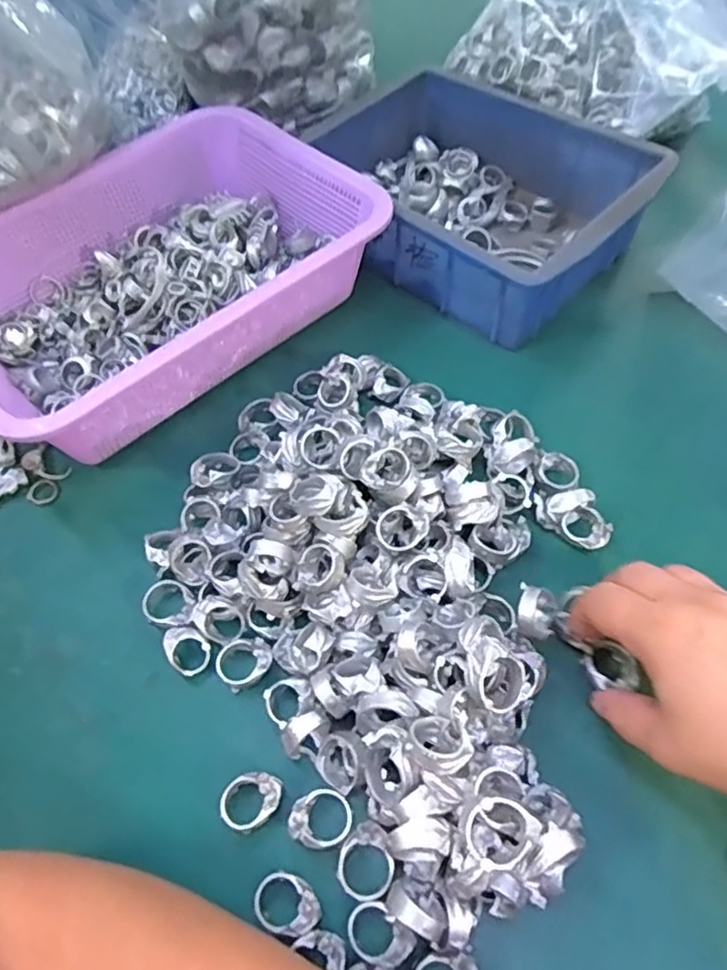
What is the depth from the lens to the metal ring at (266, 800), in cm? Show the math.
Edges: (218, 800), (281, 800)
True size parallel to the image plane: about 3.0 cm
Size in the image = 281 - 218 = 63 px
Focal length: about 630 px
Depth = focal length * true size / size in the image = 630 * 3.0 / 63 = 30.0 cm
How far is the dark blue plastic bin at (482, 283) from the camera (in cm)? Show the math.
Edges: (343, 113), (609, 266)
True size parallel to the image plane: about 24.4 cm
Size in the image = sqrt((609 - 343)^2 + (266 - 113)^2) = 307 px
Depth = focal length * true size / size in the image = 630 * 24.4 / 307 = 50.1 cm
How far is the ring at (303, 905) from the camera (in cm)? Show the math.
Edges: (253, 906), (320, 906)
True size parallel to the image plane: about 3.0 cm
Size in the image = 320 - 253 = 67 px
Depth = focal length * true size / size in the image = 630 * 3.0 / 67 = 28.2 cm
